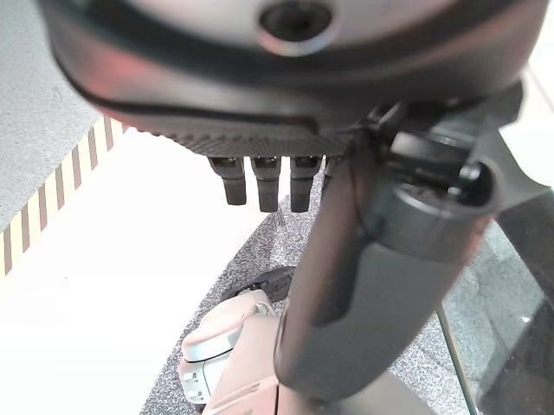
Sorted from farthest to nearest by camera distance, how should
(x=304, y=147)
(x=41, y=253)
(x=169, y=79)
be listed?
1. (x=41, y=253)
2. (x=304, y=147)
3. (x=169, y=79)

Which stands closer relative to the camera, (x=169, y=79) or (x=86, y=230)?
(x=169, y=79)

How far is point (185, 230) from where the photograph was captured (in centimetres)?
62.6

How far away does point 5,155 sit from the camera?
64.1 cm

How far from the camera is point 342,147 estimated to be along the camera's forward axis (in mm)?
68

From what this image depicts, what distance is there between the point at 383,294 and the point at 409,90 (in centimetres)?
4.2

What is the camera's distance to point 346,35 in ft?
0.143

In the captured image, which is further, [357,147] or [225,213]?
[225,213]

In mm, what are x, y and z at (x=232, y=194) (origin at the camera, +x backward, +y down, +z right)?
(-166, -16, -36)

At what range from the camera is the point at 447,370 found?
594 mm

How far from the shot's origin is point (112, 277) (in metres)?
0.601

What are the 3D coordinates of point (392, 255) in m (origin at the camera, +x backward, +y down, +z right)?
(-0.052, 0.007, 0.021)

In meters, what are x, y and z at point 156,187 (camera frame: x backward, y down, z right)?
(-0.643, -0.080, -0.325)

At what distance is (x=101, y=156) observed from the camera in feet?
2.144

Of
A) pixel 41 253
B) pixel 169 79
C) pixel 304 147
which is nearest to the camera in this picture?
pixel 169 79

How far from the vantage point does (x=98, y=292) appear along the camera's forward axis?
1.946 feet

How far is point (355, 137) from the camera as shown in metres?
0.059

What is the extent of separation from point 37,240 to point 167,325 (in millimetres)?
368

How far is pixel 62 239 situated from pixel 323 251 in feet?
2.521

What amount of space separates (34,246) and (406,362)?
0.895 meters

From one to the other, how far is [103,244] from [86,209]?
0.321 feet

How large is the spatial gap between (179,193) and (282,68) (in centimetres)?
65.3
